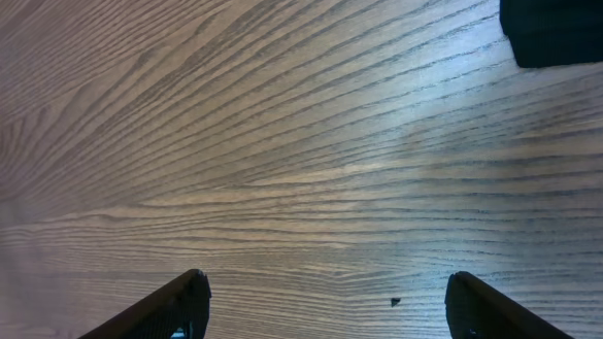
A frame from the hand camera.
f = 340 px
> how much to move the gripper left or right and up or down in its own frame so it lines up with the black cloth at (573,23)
right by 10.5 cm; up by 6.8 cm
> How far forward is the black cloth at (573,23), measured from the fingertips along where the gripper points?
8.4 cm
